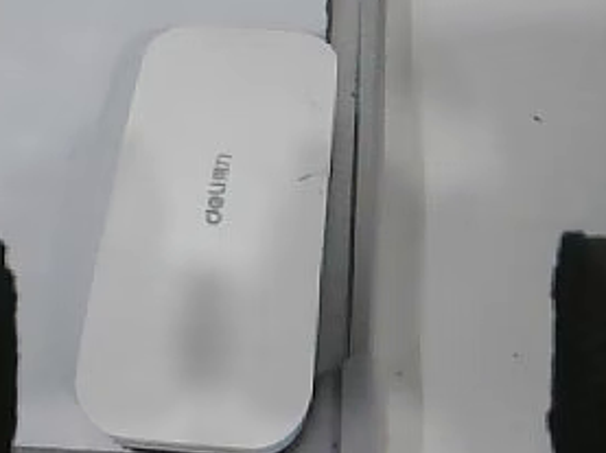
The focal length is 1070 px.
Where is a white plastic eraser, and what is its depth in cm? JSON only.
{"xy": [200, 342], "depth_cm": 26.8}
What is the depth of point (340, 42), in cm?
36.4
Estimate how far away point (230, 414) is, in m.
0.260
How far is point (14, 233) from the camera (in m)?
0.326
